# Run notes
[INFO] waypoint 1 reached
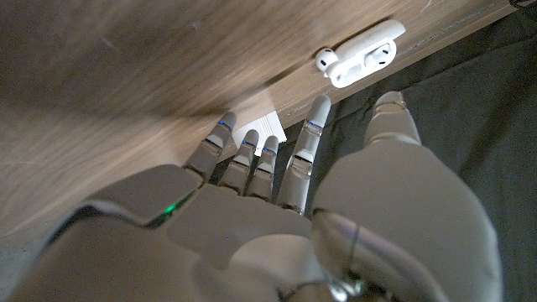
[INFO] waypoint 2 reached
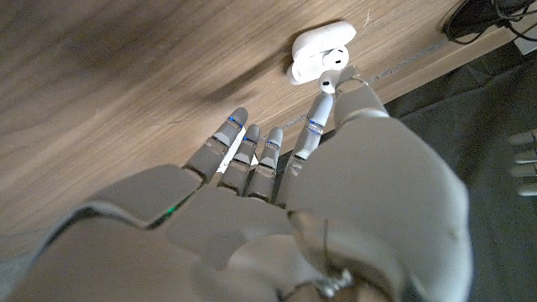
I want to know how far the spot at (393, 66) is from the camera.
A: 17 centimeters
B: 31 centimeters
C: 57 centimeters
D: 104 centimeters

B

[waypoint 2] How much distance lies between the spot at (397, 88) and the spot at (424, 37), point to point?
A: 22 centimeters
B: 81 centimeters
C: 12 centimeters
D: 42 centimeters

A

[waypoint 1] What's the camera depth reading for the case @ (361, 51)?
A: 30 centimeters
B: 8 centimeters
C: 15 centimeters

C

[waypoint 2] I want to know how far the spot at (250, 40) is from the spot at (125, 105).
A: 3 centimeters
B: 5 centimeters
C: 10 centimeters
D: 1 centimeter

C

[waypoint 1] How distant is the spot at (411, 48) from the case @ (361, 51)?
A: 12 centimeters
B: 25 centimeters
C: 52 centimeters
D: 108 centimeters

B

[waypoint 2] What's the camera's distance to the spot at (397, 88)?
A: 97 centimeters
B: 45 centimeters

B

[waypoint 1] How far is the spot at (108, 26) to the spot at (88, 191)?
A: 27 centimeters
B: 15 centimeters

A

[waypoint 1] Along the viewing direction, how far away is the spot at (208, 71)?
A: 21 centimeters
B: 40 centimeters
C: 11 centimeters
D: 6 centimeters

C

